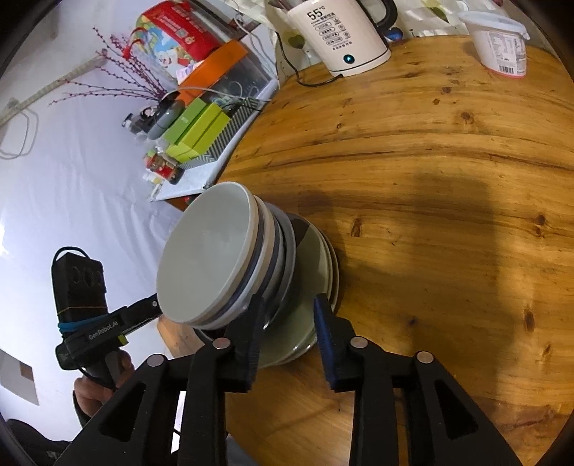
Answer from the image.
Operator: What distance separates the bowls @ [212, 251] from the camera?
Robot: 172 millimeters.
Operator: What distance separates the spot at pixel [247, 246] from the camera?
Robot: 120 millimeters.
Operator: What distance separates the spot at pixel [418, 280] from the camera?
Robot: 139 millimeters.
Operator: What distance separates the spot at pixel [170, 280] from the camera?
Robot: 161 millimeters.
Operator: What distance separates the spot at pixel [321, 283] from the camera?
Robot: 154 millimeters.
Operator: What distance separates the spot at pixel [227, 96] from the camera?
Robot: 550 millimeters.
